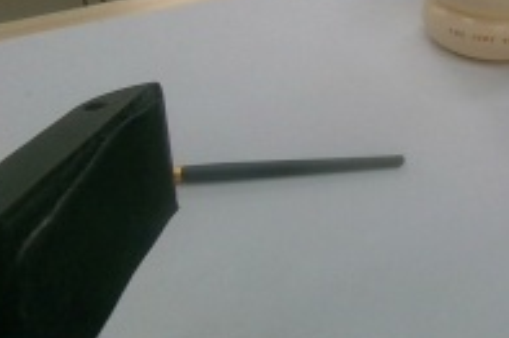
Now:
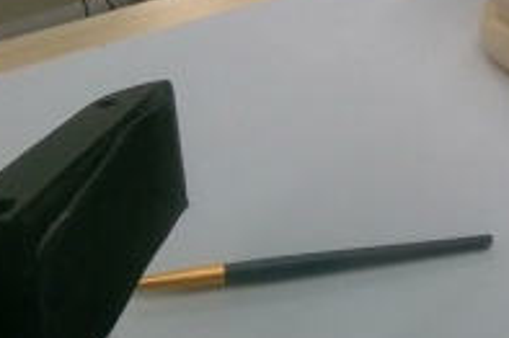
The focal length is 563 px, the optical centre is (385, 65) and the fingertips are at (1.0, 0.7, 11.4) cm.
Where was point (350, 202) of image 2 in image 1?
[294, 132]
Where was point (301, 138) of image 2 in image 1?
[262, 90]
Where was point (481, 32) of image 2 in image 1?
[424, 18]
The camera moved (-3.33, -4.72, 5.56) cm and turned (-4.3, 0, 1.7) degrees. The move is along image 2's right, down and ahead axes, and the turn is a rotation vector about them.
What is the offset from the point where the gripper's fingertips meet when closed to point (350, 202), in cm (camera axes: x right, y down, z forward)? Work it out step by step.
In image 1: (294, 132)
Lens distortion: small
With the camera's turn undone = (294, 132) rotated by (4.3, 0, -1.7) degrees = (296, 92)
Disparity in y = 92 - 202 = -110 px
Pixels from centre = 92 - 65 = 27 px
Depth = (focal length * move down - pixels from centre * move ahead) / disparity = (563 * (-4.72) - 27 * 5.56) / (-110) = (-2657.36 - 150.12) / (-110) = -2807.48 / (-110) = 25.5 cm
Right of the camera = (x - centre x) * depth / focal length = (350 - 385) * 25.5 / 563 = -1.6 cm
Down from the camera = (y - centre y) * depth / focal length = (202 - 65) * 25.5 / 563 = 6.2 cm
Offset = (right, down, depth) - fingertips = (-1.6, 6.2, 25.5) - (1.0, 0.7, 11.4) = (-2.6, 5.5, 14.1) cm
If I closed now, would that point be between the fingertips? no
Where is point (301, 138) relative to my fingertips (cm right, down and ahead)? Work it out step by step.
In image 1: (262, 90)
Lens distortion: small
With the camera's turn undone = (262, 90) rotated by (4.3, 0, -1.7) degrees = (262, 51)
Disparity in y = 51 - 138 = -87 px
Pixels from centre = 51 - 65 = -14 px
Depth = (focal length * move down - pixels from centre * move ahead) / disparity = (563 * (-4.72) - (-14) * 5.56) / (-87) = (-2657.36 - (-77.84)) / (-87) = -2579.52 / (-87) = 29.6 cm
Right of the camera = (x - centre x) * depth / focal length = (301 - 385) * 29.6 / 563 = -4.4 cm
Down from the camera = (y - centre y) * depth / focal length = (138 - 65) * 29.6 / 563 = 3.8 cm
Offset = (right, down, depth) - fingertips = (-4.4, 3.8, 29.6) - (1.0, 0.7, 11.4) = (-5.4, 3.1, 18.2) cm
If I closed now, would that point be between the fingertips? no
